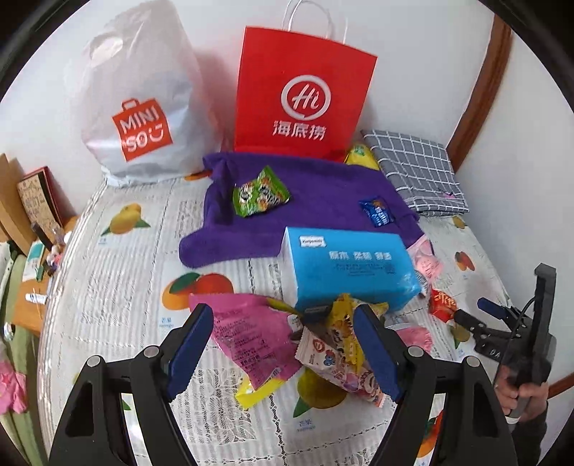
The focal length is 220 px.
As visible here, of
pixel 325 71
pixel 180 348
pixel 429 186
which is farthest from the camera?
pixel 429 186

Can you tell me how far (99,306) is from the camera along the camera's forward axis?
18.9 cm

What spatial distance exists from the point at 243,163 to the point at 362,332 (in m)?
0.36

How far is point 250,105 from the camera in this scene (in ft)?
1.00

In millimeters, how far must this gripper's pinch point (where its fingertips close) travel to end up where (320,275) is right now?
82

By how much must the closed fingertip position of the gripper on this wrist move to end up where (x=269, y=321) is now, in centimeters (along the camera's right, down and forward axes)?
(-1.0, 2.2, 3.6)

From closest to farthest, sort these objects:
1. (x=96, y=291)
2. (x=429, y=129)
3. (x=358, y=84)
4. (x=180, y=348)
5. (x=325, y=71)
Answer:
(x=180, y=348)
(x=96, y=291)
(x=325, y=71)
(x=358, y=84)
(x=429, y=129)

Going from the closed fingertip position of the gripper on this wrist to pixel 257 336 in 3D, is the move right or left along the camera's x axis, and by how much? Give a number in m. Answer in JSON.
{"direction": "left", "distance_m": 0.019}

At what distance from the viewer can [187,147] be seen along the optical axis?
1.009 ft

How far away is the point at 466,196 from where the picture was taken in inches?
21.50

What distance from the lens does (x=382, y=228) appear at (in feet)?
1.16

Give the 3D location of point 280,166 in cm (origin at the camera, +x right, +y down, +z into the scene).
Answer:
(-0.5, -15.3, 39.2)

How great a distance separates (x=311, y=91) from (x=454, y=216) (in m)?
0.49

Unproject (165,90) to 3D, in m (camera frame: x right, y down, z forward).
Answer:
(-0.163, -0.220, 0.215)

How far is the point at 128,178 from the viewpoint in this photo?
313mm

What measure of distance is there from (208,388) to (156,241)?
198mm

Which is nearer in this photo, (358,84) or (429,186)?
(358,84)

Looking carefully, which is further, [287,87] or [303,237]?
[287,87]

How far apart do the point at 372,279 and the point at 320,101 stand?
302mm

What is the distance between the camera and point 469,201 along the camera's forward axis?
21.20 inches

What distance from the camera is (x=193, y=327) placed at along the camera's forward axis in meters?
0.09

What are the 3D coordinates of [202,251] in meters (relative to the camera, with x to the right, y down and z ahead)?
(-0.092, 0.003, 0.242)

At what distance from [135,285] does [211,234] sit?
114 millimetres

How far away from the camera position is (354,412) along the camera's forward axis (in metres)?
0.17

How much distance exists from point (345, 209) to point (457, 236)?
314 millimetres

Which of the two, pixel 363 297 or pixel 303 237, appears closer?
pixel 363 297

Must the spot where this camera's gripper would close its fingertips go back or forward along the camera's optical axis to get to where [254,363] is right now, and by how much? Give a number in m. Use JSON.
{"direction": "forward", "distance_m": 0.019}
